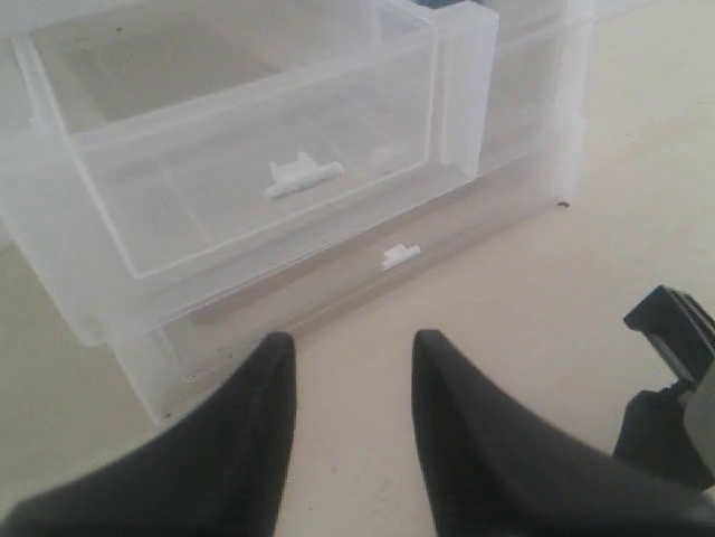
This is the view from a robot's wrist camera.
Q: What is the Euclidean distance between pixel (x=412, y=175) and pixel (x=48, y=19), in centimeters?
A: They're about 15.1 cm apart.
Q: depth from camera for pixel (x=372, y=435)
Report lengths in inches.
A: 12.0 in or so.
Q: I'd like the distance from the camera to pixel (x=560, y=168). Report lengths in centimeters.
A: About 42.6 cm.
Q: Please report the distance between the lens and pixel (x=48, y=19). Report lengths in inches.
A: 8.0 in, roughly.
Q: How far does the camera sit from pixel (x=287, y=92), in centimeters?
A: About 18.0 cm.
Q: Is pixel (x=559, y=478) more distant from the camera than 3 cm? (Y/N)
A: Y
